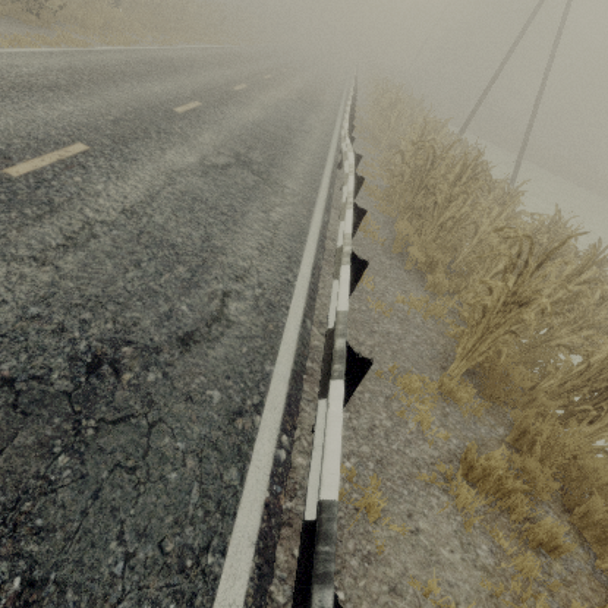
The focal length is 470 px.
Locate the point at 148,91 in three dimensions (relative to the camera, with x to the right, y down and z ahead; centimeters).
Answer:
(-363, -491, 1073)

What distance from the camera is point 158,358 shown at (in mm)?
3784

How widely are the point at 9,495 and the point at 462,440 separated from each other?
166 inches

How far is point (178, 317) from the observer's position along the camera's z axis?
171 inches

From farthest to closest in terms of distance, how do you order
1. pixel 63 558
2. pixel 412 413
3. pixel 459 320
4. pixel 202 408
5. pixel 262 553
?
1. pixel 459 320
2. pixel 412 413
3. pixel 202 408
4. pixel 262 553
5. pixel 63 558

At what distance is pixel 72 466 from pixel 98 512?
0.34m

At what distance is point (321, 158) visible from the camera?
1246 cm

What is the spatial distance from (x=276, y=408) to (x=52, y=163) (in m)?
4.36

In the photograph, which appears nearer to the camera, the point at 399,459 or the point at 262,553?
the point at 262,553

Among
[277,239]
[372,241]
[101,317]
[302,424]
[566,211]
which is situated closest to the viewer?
[101,317]

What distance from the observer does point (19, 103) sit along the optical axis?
7.01 metres

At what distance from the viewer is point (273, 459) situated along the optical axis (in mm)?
3529

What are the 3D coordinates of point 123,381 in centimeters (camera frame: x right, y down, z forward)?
(-137, 59, 341)

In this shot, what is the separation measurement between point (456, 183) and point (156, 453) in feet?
26.6

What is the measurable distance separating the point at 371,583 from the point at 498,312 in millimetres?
3521

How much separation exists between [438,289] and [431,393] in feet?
10.0

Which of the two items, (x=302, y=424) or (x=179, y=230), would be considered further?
(x=179, y=230)

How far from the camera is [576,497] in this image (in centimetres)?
525

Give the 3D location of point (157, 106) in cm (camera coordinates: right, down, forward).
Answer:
(-318, -424, 996)

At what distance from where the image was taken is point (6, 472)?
8.13 ft

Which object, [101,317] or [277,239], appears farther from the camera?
[277,239]
